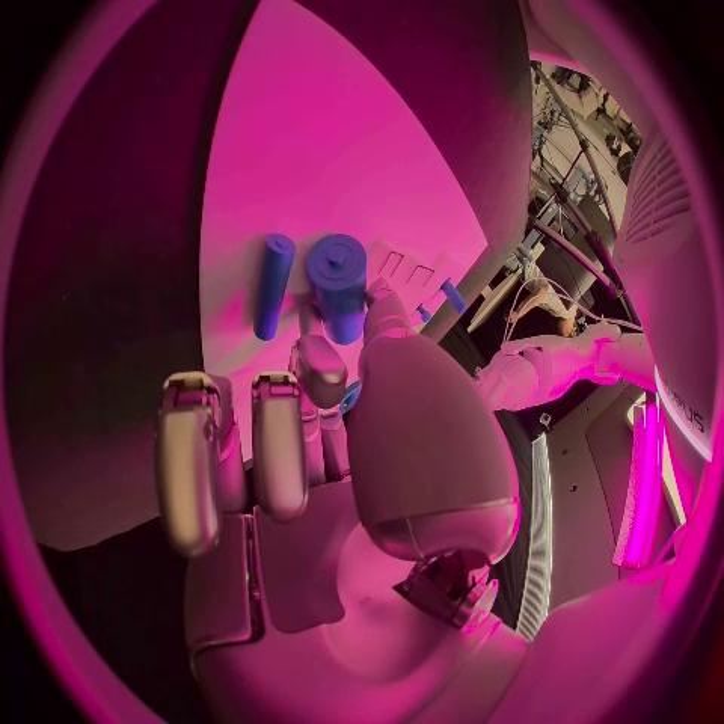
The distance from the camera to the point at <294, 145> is 6.2 cm.
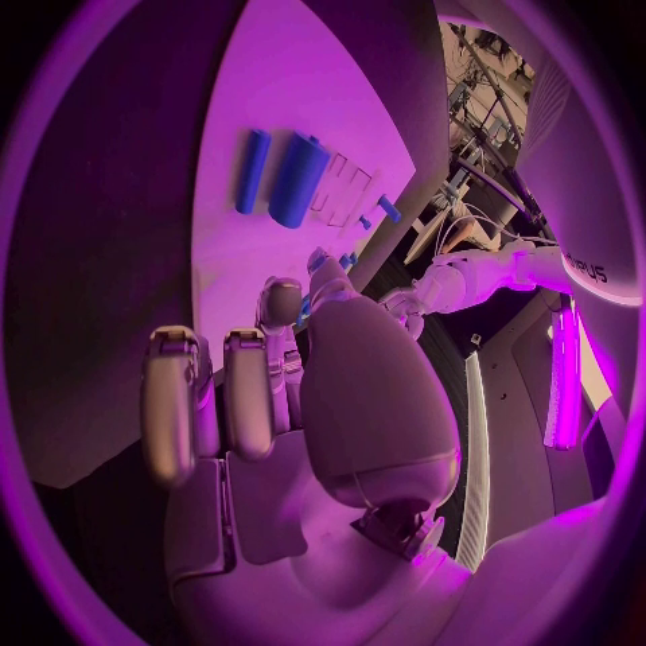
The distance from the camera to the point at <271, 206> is 14.1 cm.
